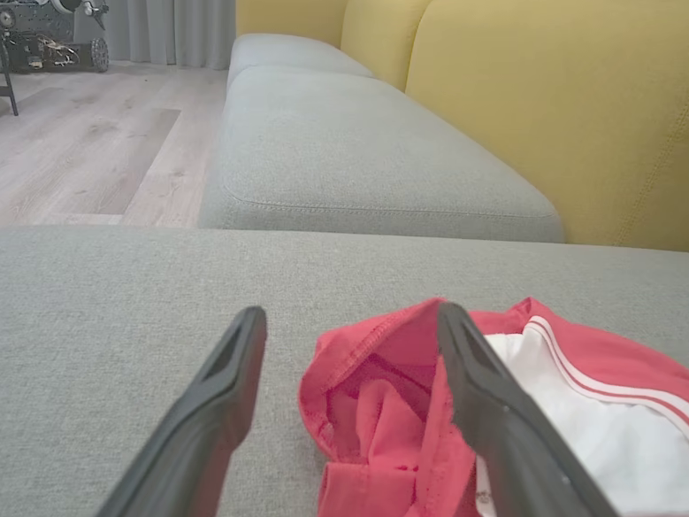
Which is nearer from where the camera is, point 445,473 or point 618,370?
point 445,473

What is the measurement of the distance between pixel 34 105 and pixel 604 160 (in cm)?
233.2

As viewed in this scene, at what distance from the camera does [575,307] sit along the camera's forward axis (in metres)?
0.34

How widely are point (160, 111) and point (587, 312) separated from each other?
2294mm

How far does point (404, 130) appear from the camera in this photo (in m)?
0.86

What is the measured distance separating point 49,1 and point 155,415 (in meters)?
3.38

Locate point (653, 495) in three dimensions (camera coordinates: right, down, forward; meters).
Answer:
(0.131, 0.100, 0.172)

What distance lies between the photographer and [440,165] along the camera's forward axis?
2.327 ft

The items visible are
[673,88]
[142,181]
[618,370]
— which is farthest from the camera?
[142,181]

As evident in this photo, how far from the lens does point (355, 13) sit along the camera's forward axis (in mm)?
2326

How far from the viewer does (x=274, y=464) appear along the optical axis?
0.20 m

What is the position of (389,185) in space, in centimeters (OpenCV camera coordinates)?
(6.6, -10.6, 63.6)

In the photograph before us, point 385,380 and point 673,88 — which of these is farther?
point 673,88

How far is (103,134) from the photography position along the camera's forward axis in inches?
70.12

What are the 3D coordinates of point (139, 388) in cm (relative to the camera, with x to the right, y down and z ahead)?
(-11.3, 7.1, 23.3)

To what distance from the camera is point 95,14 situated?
9.086 ft

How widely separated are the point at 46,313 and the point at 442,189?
1.735 ft

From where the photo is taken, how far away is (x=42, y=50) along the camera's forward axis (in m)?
2.60

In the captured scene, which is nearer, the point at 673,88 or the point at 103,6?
the point at 673,88

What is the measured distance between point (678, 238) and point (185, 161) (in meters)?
1.50

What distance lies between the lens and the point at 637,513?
0.17 metres

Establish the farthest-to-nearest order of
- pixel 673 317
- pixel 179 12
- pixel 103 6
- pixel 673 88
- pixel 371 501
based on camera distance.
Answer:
1. pixel 179 12
2. pixel 103 6
3. pixel 673 88
4. pixel 673 317
5. pixel 371 501

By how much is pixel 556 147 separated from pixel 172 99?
2.22m
